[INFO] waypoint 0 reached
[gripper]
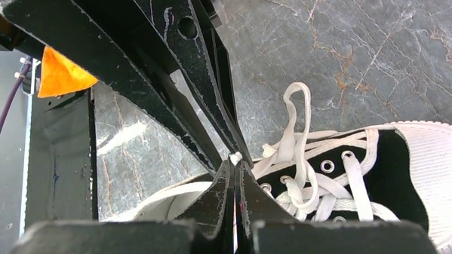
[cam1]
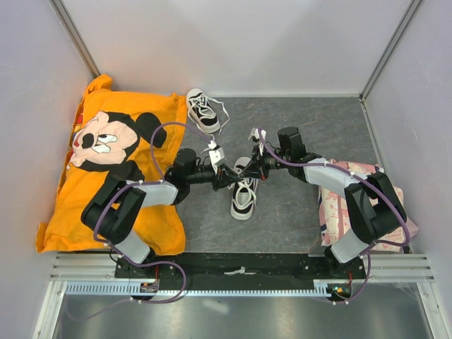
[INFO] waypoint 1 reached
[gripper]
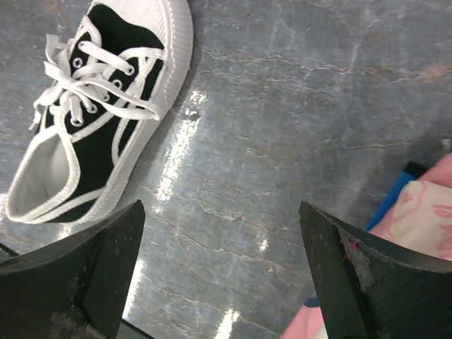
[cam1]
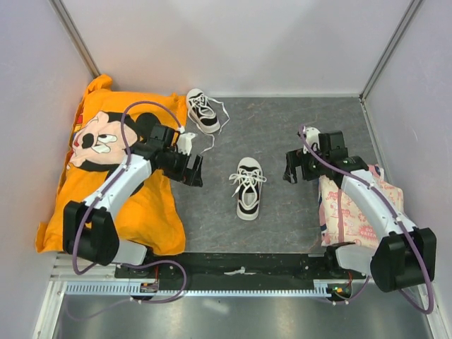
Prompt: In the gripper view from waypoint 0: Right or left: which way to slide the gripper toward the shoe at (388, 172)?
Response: The shoe at (388, 172)? right.

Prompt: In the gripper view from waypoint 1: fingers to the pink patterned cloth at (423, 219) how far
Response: Looks like 12.3 centimeters.

